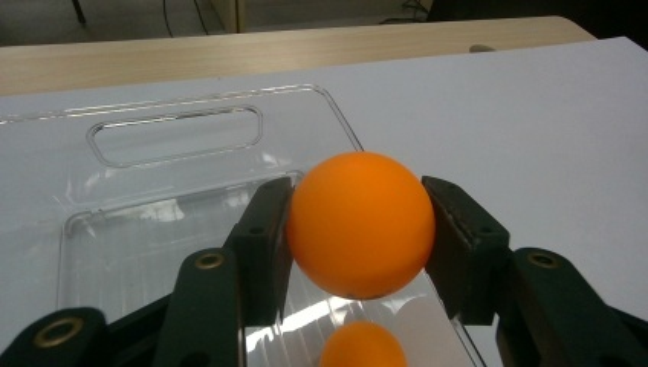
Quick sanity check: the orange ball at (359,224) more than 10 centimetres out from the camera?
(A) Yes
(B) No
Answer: B
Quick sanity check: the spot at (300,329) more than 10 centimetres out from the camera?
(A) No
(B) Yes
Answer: B
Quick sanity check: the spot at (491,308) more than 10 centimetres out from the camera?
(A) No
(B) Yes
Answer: A
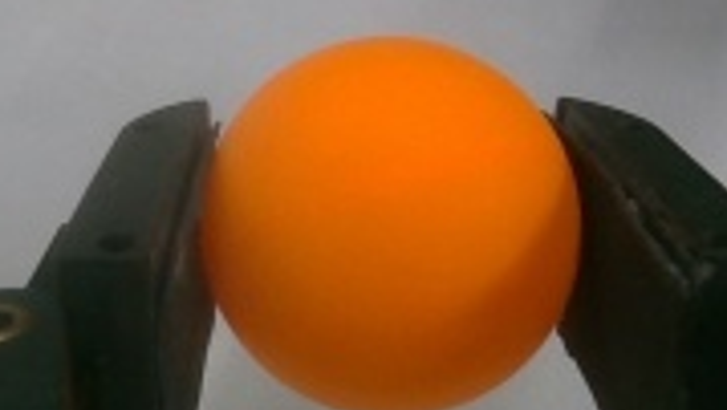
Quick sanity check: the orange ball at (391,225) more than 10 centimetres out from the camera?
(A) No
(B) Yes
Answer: A
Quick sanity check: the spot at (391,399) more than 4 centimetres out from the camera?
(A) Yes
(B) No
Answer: A
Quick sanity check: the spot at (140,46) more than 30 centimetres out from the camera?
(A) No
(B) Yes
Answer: A
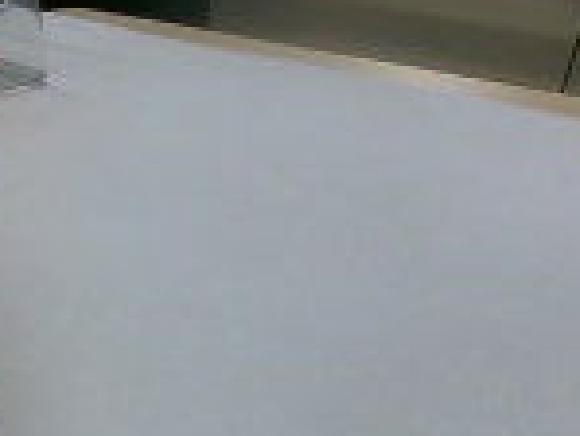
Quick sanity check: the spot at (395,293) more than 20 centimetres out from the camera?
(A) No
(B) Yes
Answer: B
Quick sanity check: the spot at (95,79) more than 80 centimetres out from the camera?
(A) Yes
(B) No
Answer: B
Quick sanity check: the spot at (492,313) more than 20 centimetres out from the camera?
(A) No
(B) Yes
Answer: B
